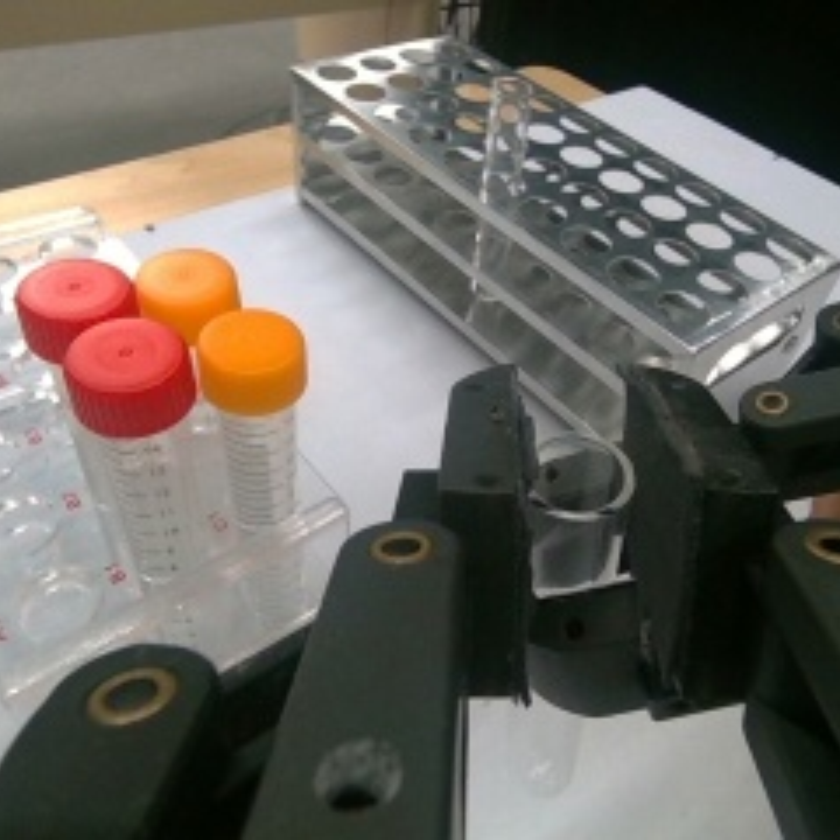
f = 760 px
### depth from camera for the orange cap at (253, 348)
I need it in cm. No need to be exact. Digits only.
15

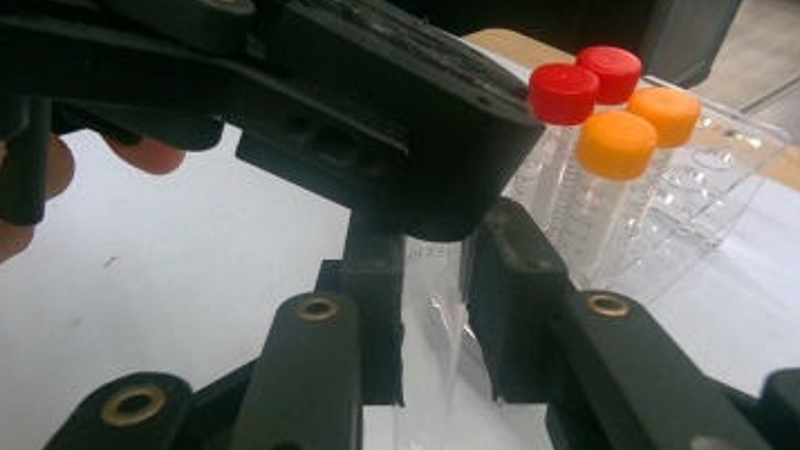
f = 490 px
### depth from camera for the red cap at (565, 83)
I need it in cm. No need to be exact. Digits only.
14

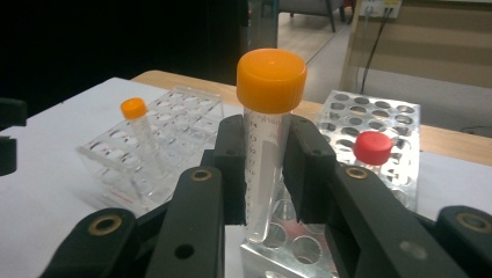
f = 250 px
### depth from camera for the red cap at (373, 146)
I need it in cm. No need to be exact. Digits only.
14

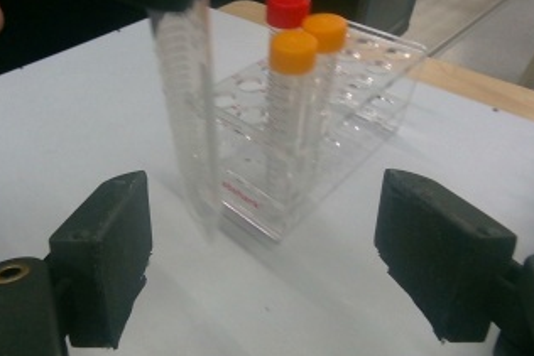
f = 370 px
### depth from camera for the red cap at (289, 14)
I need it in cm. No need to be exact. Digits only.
17

